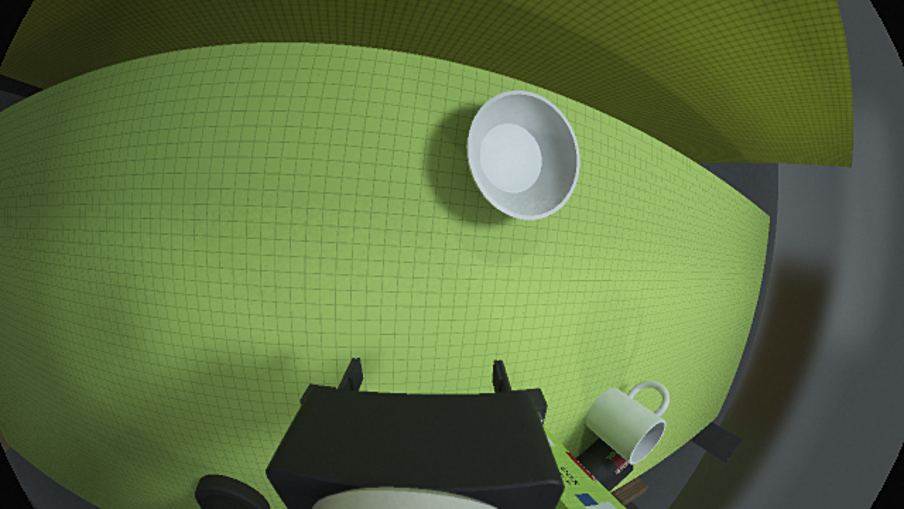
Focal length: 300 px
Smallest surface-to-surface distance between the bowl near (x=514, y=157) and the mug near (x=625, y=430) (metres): 0.260
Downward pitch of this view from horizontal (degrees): 70
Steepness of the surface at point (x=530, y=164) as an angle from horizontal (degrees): 0
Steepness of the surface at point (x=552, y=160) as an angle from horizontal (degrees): 48
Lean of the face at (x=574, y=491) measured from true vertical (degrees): 0
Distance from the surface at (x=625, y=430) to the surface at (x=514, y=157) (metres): 0.316
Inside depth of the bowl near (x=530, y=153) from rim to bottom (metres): 0.026
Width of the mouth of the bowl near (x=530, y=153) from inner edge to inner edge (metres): 0.090
